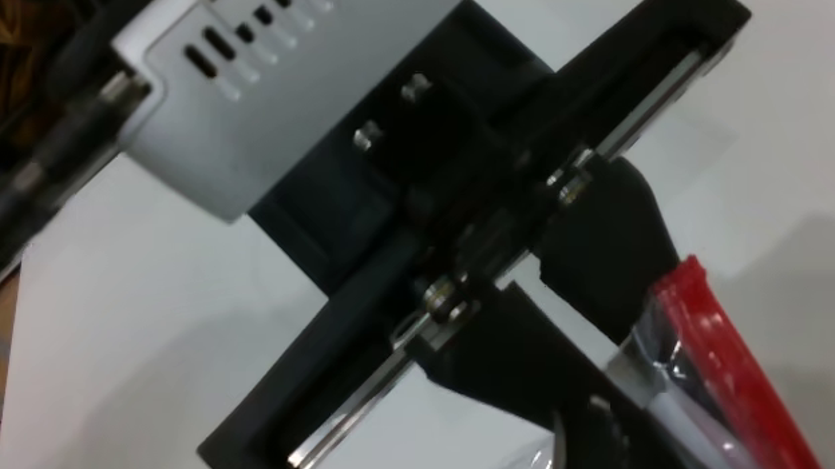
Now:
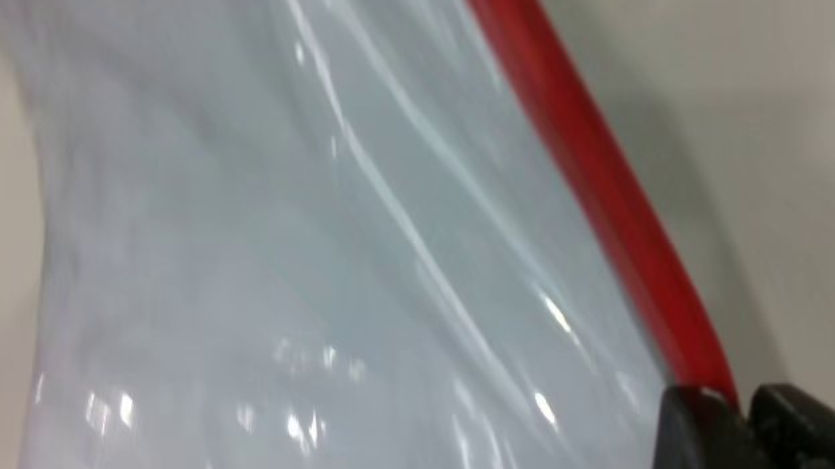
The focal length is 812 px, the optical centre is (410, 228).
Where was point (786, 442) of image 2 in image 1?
on the gripper
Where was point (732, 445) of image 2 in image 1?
on the gripper
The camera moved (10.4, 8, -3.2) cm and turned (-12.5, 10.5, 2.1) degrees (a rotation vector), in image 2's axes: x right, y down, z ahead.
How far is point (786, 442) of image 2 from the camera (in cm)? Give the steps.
Match in image 1: it moves with the camera, so can't triangulate
Depth by eye: about 10.6 cm
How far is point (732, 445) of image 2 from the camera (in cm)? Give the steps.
Match in image 1: it moves with the camera, so can't triangulate
Depth by eye: about 10.5 cm
